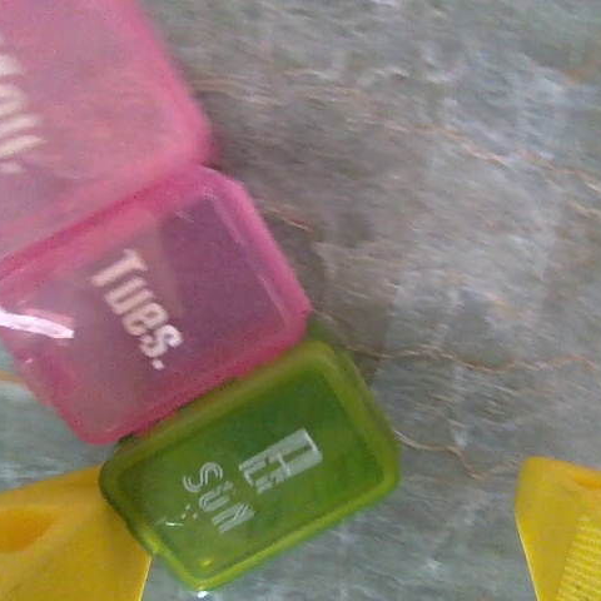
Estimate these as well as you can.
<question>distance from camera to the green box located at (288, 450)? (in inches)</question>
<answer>around 2.9 in</answer>
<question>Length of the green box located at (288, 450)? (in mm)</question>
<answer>around 42 mm</answer>
